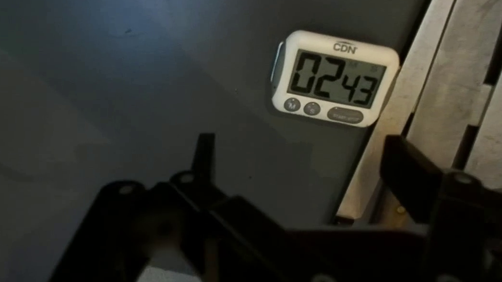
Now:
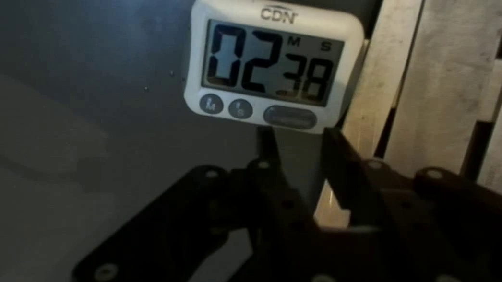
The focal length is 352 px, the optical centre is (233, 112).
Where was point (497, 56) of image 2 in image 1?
[484, 82]
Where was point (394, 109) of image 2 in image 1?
[413, 113]
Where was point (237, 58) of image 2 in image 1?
[313, 74]
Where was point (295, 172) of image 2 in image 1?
[336, 155]
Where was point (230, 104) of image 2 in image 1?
[305, 105]
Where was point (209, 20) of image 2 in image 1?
[299, 50]
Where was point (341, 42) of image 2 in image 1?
[384, 67]
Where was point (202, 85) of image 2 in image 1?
[287, 91]
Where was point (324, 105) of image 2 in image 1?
[369, 107]
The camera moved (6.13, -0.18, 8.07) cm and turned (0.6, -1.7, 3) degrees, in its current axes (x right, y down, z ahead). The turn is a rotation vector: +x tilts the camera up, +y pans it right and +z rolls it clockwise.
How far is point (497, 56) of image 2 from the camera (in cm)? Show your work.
Match in image 1: (484, 82)
Lens distortion: small
Corrected for the turn = (484, 82) rotated by (-0.6, 1.7, -3) degrees = (498, 71)
Disparity in y = 71 - 56 = 15 px
Pixels from centre = 71 - 112 = -41 px
Depth = (focal length × move down - pixels from centre × move ahead) / disparity = (352 × (-0.18) - (-41) × 8.07) / 15 = (-63.36 - (-330.87)) / 15 = 267.51 / 15 = 17.8 cm
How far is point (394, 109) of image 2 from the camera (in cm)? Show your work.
Match in image 1: (413, 113)
Lens distortion: small
Corrected for the turn = (413, 113) rotated by (-0.6, 1.7, -3) degrees = (426, 107)
Disparity in x = 426 - 394 = 32 px
Pixels from centre = 426 - 233 = 193 px
Depth = (focal length × move right - pixels from centre × move ahead) / disparity = (352 × 6.13 - 193 × 8.07) / 32 = (2157.76 - 1557.51) / 32 = 600.25 / 32 = 18.8 cm
